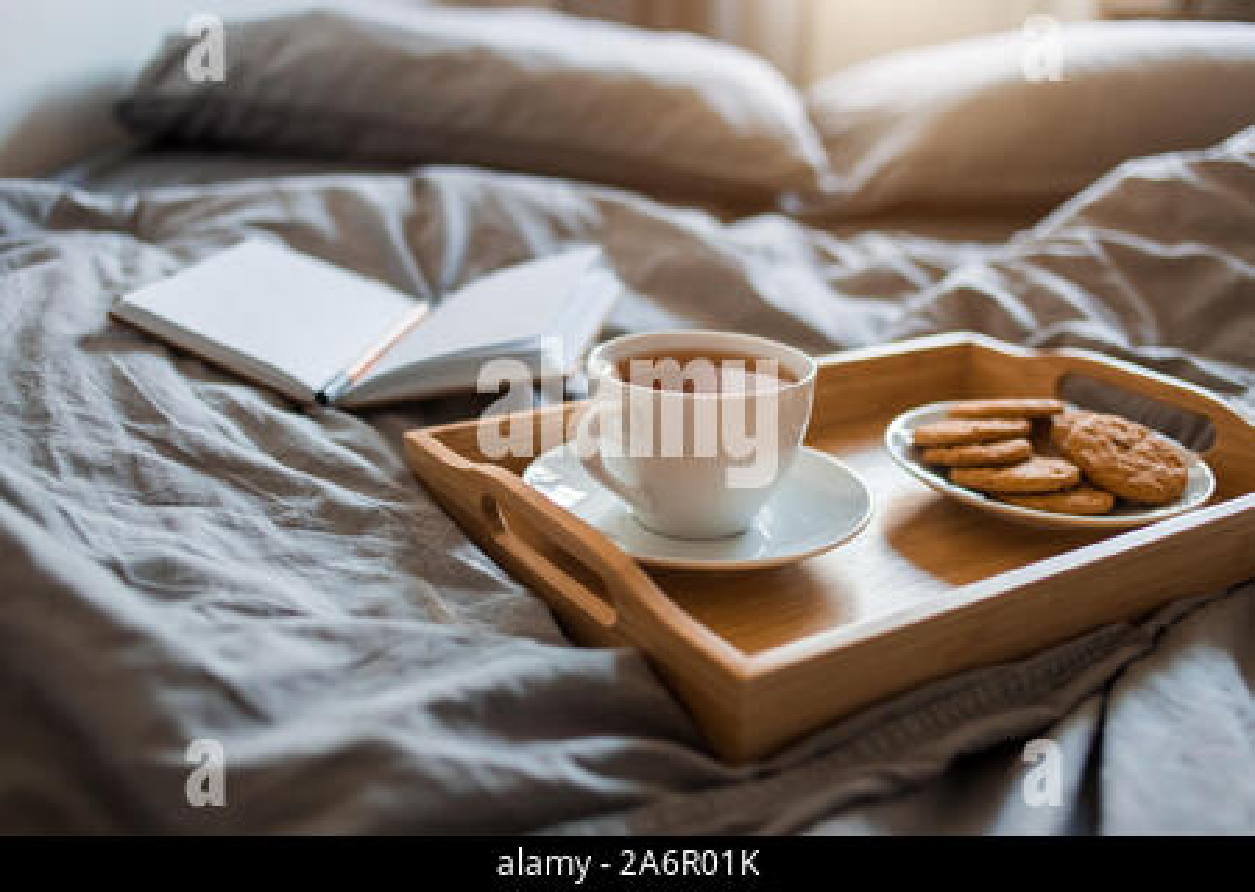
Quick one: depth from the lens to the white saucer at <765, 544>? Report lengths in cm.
About 69.0 centimetres.
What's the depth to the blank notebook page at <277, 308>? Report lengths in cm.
About 87.0 centimetres.
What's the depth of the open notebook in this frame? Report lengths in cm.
About 89.1 centimetres.
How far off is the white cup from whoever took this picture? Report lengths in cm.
About 66.4 centimetres.
